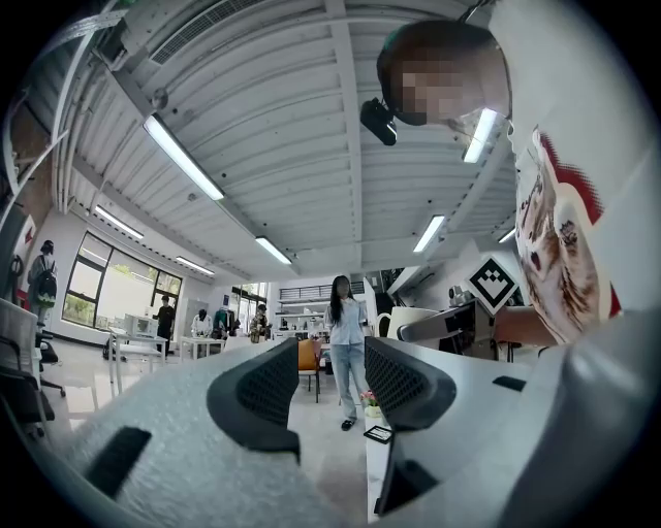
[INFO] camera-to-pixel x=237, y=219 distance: 7.4 ft.
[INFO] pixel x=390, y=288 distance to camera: 21.2 ft.
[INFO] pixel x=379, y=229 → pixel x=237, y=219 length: 8.9 ft.
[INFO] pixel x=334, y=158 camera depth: 5.6 ft.
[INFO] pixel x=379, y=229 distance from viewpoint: 10.5 ft.
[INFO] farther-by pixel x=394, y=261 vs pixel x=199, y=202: 8.3 ft.
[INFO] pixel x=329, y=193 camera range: 7.4 ft.
